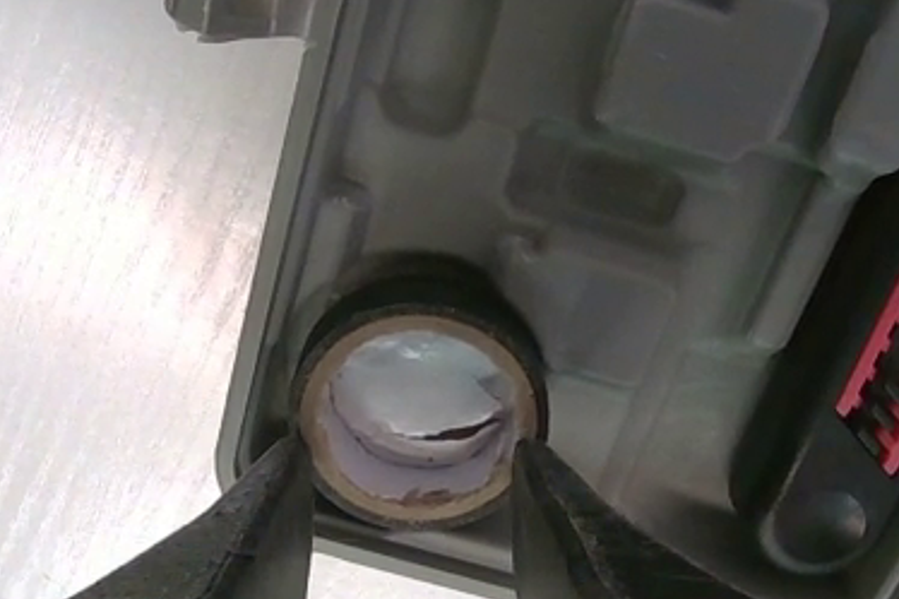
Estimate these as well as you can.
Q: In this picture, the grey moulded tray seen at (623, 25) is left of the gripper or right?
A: Right, no doubt.
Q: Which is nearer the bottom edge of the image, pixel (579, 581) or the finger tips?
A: Pixel (579, 581) is nearer the bottom of the image than the finger tips.
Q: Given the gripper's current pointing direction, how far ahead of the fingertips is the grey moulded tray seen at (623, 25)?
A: Close to 3.7 cm.
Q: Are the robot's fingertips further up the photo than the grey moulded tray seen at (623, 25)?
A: No.
